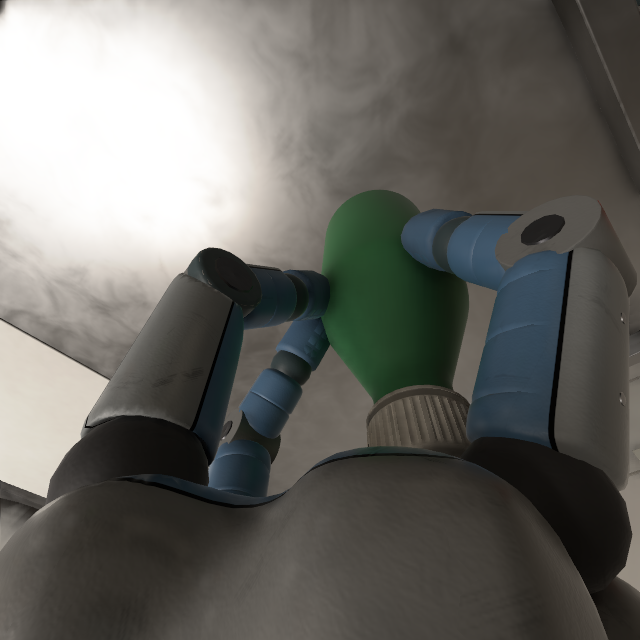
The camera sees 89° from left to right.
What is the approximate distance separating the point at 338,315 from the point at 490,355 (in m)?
0.07

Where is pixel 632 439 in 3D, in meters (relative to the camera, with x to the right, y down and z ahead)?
(1.092, 0.418, 1.132)

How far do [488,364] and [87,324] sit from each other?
0.55m

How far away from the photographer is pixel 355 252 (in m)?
0.14

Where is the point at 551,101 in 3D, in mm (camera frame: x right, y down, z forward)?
(210, -198, 294)

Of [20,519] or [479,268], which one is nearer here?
[479,268]

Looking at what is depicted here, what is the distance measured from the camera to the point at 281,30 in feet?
0.90

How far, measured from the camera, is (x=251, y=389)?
5.52 inches

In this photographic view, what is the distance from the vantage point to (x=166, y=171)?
1.132 feet

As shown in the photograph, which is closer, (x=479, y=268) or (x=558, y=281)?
(x=558, y=281)

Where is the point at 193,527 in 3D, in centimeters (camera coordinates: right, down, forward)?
(-1.5, 2.5, 4.0)

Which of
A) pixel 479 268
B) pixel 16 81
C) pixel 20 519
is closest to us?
pixel 479 268

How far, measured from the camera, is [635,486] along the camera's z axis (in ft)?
3.46

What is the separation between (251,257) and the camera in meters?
0.40

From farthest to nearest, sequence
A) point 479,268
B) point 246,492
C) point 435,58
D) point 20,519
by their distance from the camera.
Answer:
point 20,519, point 435,58, point 246,492, point 479,268

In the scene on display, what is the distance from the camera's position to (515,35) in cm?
27.0

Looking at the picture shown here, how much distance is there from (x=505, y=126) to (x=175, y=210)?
1.151ft

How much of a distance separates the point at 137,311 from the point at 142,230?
4.92 inches

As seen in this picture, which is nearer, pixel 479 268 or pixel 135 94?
pixel 479 268

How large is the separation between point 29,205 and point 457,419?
49.7cm

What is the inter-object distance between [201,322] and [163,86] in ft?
1.12

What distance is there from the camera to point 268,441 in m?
0.13

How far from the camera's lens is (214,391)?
6.3 centimetres
